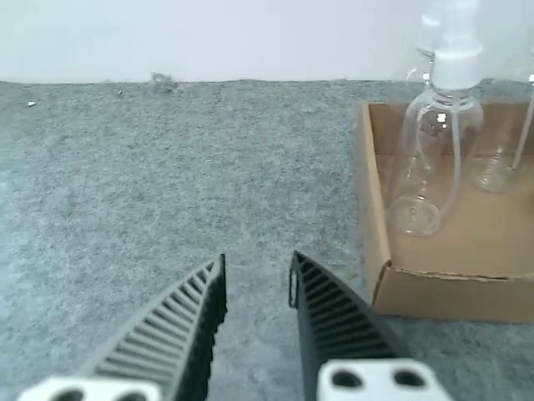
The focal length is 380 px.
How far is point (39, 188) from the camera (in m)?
0.34
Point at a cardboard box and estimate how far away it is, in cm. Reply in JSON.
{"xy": [453, 267], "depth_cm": 25.1}
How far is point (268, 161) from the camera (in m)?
0.35
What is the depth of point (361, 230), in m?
0.27
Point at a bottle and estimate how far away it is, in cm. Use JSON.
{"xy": [445, 114], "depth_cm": 21.5}
